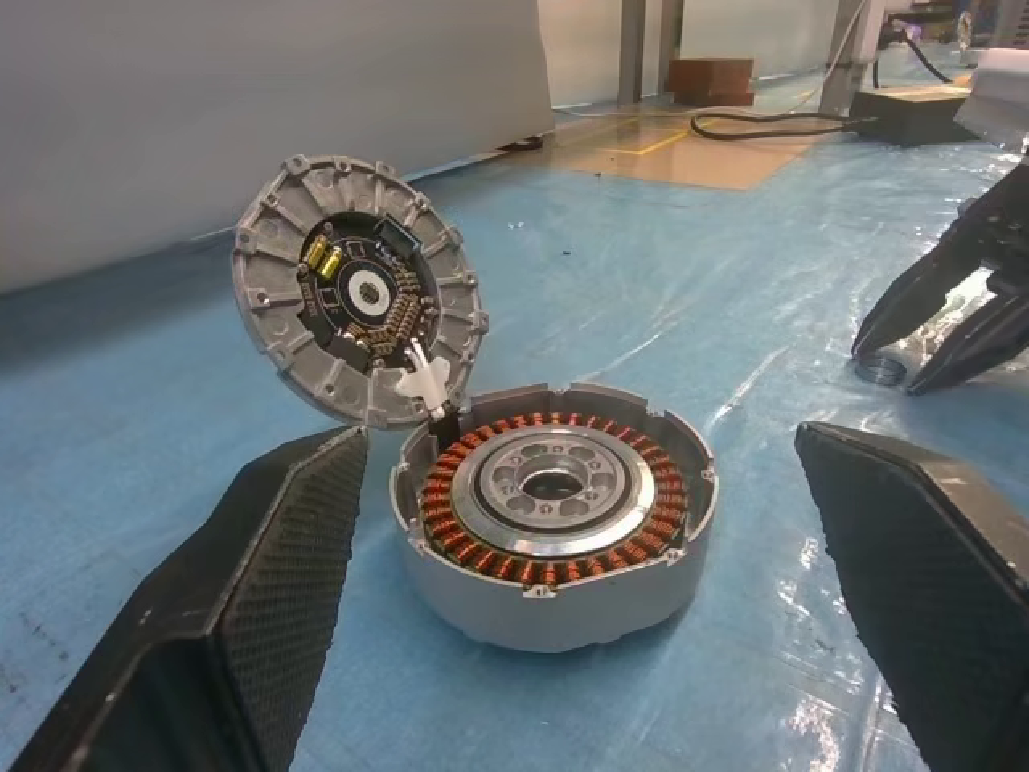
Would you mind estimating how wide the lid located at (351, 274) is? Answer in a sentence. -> The span of the lid located at (351, 274) from edge to edge is 9.0 cm.
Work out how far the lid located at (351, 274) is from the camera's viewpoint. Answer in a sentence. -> The lid located at (351, 274) lies at roughly 20.8 cm from the camera.
